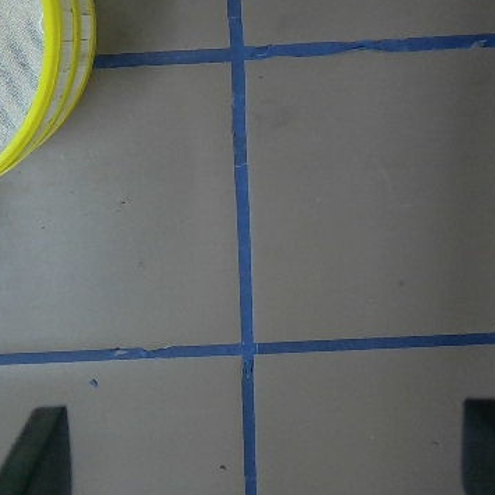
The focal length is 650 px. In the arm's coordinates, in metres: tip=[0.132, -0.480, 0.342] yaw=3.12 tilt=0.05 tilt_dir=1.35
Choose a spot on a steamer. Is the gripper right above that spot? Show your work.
Steamer: at (63, 31)
Going straight down, the gripper lands at: (234, 186)
Error right in the picture ≈ -0.097 m
Error up in the picture ≈ 0.112 m
Picture right, in the arm's axes = (cos(yaw), sin(yaw)) = (cos(3.12), sin(3.12)) = (-1.000, 0.022)
Picture up, in the arm's axes = (-sin(yaw), cos(yaw)) = (-0.022, -1.000)
Move = error right · picture right + error up · picture up = -0.097 · (-1.000, 0.022) + 0.112 · (-0.022, -1.000) = (0.095, -0.114) m
New position = tip + move = (0.132, -0.480) + (0.095, -0.114) = (0.227, -0.594) m
Length of the move = √(0.095² + (-0.114)²) = 0.148 m
Lined up (within 0.02 m)? 0.148 ≥ 0.02, so no
